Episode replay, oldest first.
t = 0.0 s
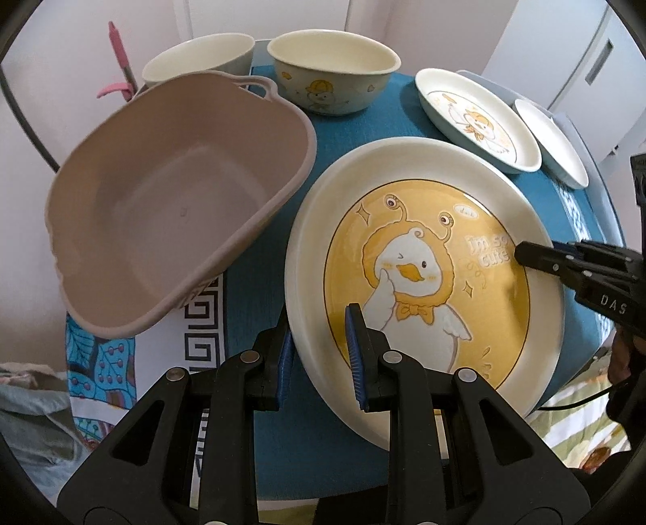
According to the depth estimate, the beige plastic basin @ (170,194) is 0.149 m from the camera.
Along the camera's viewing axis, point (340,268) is 0.135 m out.
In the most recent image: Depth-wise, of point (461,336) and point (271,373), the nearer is point (271,373).
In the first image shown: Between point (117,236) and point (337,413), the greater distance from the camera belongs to point (117,236).
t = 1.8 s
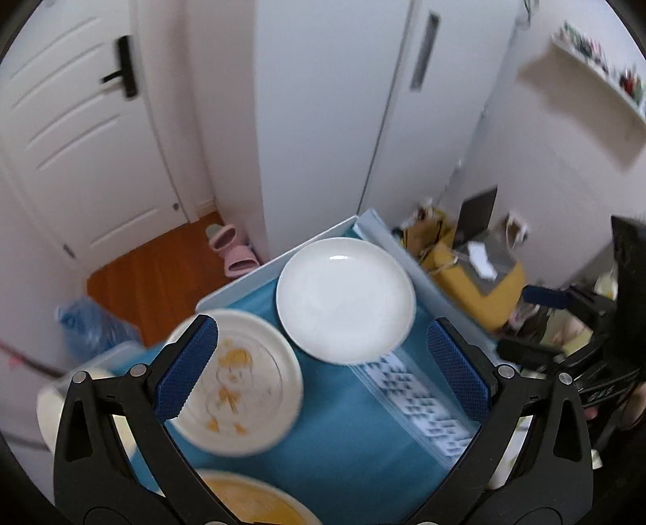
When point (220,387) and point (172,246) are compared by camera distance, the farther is point (172,246).
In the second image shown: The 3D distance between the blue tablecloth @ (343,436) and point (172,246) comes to 1.277 m.
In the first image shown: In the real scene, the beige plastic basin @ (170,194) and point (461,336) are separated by 0.214 m, point to point.
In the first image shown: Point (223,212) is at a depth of 0.148 m.
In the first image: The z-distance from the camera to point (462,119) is 0.220 m.
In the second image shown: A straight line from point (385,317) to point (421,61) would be 0.519 m long.
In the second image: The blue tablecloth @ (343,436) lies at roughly 0.228 m from the camera.
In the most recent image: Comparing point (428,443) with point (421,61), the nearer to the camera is point (428,443).
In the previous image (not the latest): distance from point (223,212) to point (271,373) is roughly 0.110 m
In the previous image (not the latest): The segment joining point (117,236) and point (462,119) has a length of 0.340 m.
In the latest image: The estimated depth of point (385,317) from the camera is 0.312 m.
